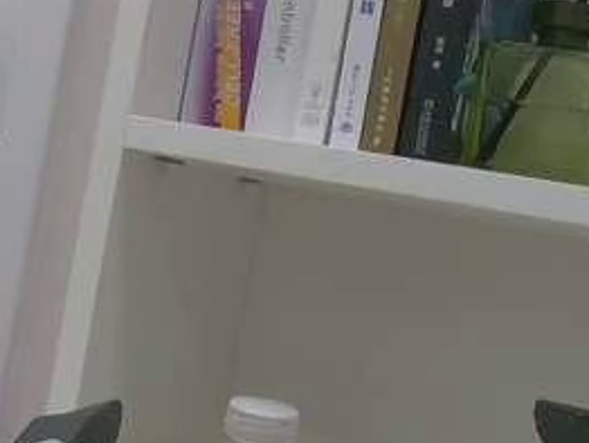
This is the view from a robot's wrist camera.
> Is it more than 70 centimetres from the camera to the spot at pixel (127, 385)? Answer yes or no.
No.
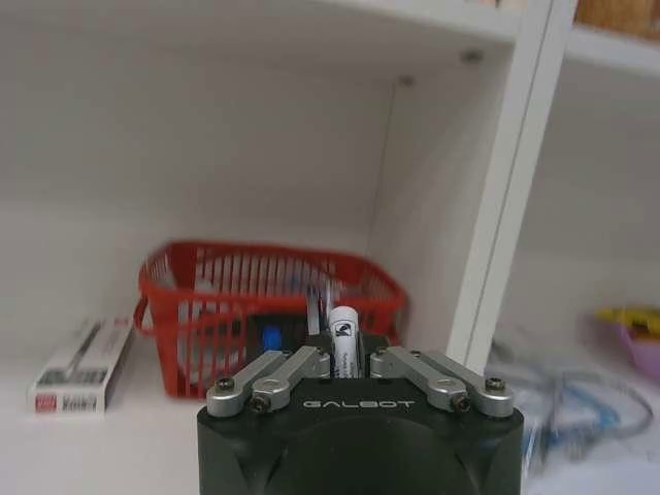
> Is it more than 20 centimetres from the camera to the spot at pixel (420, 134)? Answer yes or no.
Yes.
